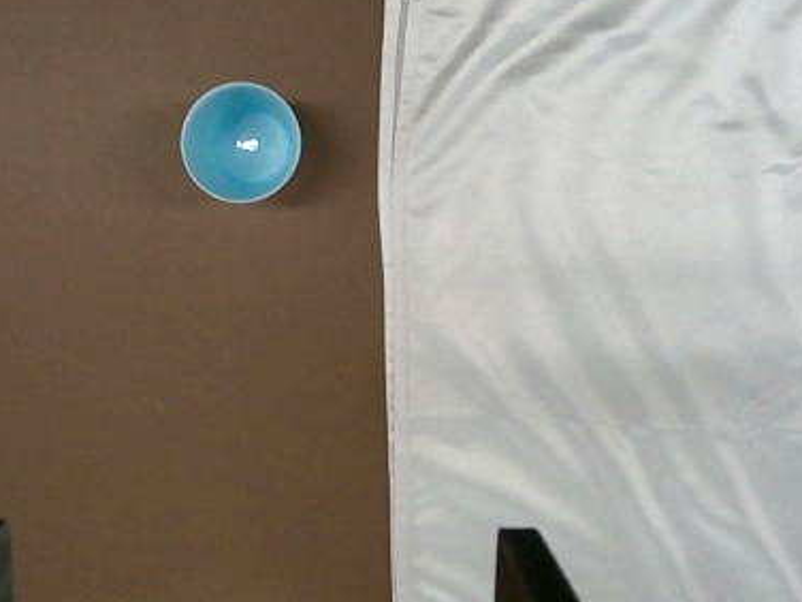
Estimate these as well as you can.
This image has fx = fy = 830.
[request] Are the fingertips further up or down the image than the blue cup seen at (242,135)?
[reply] Down.
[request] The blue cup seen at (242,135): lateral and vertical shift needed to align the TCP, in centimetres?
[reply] 3.5 centimetres left / 10.7 centimetres up.
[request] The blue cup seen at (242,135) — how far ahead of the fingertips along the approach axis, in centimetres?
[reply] Around 41.7 centimetres.
